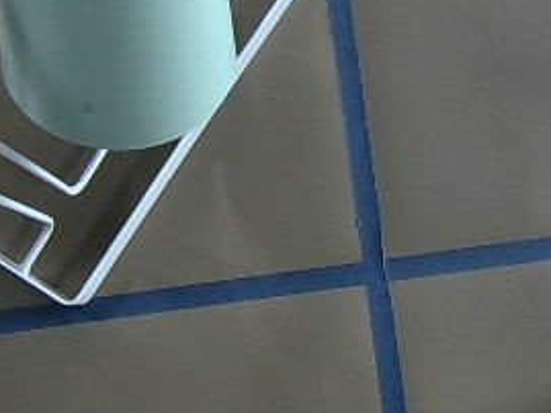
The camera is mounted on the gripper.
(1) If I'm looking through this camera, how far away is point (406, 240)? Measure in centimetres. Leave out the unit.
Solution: 39.7
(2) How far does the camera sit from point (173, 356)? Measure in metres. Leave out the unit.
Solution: 0.400
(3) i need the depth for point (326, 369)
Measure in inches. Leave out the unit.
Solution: 15.5
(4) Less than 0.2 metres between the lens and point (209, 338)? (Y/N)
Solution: N
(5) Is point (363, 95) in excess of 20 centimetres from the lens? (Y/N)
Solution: Y
